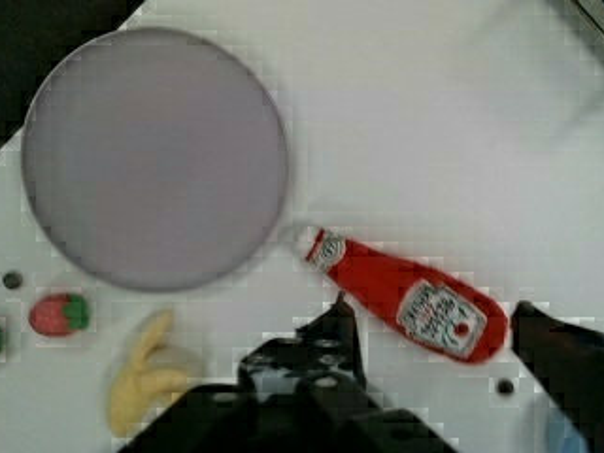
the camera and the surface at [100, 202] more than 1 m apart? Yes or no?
No.
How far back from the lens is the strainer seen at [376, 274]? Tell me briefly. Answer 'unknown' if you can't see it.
unknown
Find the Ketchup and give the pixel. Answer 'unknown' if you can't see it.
[404, 299]
